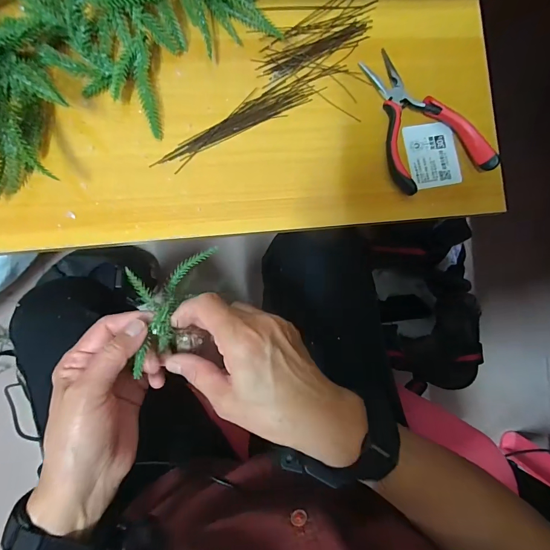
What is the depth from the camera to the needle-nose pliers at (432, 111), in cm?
30.2
